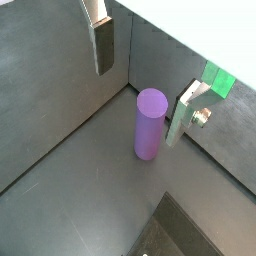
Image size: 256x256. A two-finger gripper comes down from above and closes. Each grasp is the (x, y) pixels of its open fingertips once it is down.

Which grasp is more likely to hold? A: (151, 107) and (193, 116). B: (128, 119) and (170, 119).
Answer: B

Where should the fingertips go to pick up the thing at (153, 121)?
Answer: [[129, 114], [170, 124]]

